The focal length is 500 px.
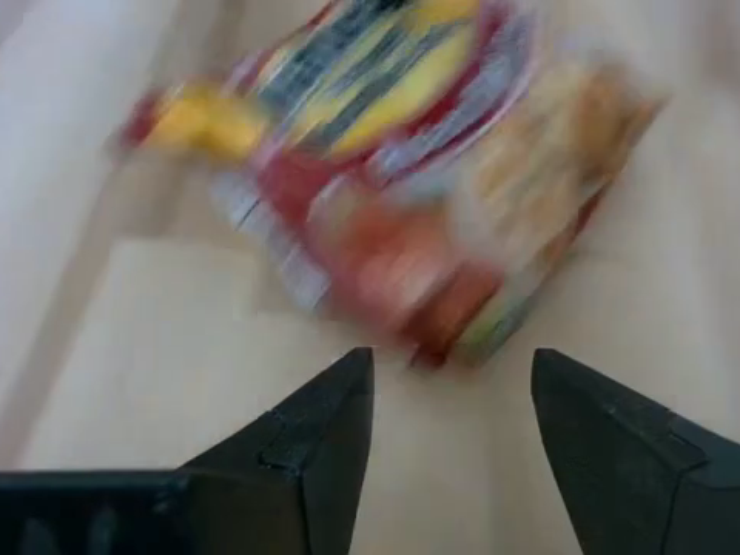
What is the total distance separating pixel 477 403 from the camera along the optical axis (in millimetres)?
124

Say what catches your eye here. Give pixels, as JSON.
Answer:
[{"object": "blurred red-and-yellow packet", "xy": [392, 170]}]

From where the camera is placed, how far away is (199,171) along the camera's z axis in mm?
158

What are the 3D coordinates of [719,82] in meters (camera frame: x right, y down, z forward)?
(0.136, -0.076, 0.183)

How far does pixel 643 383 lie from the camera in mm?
126

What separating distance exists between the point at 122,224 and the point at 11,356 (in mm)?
44

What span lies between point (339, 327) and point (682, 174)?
0.126 metres

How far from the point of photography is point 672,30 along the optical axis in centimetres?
19.8

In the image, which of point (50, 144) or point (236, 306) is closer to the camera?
point (236, 306)

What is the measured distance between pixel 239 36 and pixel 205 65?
0.063 feet

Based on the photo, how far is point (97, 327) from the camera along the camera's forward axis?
0.438 ft

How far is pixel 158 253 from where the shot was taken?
144 mm

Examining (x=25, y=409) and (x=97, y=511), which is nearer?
(x=97, y=511)

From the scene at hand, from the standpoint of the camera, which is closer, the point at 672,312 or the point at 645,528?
the point at 645,528

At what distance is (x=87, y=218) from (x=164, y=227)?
0.022 m

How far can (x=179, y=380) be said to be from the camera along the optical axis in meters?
0.127

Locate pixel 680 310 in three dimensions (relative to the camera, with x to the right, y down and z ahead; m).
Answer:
(0.089, 0.010, 0.136)

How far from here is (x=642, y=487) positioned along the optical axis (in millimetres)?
63
